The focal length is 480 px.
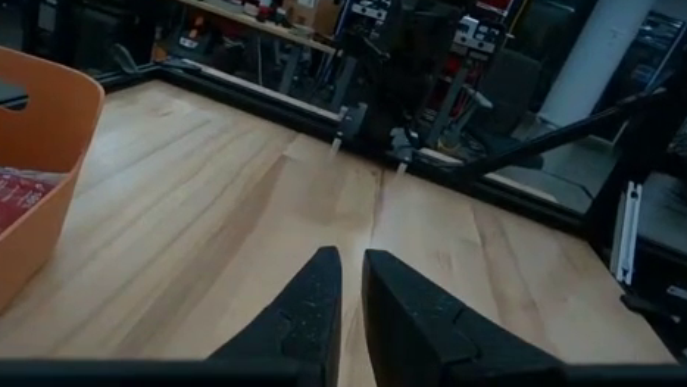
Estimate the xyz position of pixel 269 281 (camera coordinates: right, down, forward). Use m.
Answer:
(-0.061, 0.073, 0.390)

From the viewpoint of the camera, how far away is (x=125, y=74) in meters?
0.662

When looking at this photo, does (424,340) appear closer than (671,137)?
Yes

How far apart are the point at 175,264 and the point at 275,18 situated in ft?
10.491

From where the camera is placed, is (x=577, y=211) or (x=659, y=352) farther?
(x=577, y=211)

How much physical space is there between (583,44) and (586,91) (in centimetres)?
44.5

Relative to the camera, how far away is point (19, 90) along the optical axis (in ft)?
1.023

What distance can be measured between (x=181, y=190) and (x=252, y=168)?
4.81 inches

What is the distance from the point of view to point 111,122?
541mm

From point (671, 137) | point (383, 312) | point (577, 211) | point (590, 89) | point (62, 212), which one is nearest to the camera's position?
point (383, 312)

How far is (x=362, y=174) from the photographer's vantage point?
694 millimetres

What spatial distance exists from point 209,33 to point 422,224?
9.702 feet

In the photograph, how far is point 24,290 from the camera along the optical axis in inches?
11.40

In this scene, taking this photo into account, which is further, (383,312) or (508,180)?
(508,180)

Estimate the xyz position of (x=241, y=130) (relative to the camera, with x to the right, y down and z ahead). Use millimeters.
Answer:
(-146, -90, 673)

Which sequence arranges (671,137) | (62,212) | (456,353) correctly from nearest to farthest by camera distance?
(456,353) → (62,212) → (671,137)

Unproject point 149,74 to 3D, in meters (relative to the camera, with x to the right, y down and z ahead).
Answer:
(-0.301, -0.185, 0.716)

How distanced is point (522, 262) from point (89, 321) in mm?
507

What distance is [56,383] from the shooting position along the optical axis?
33mm

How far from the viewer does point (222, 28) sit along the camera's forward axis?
3201 millimetres

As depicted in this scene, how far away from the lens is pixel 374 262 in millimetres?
97

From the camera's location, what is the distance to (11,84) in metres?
0.308

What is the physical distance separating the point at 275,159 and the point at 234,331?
325mm
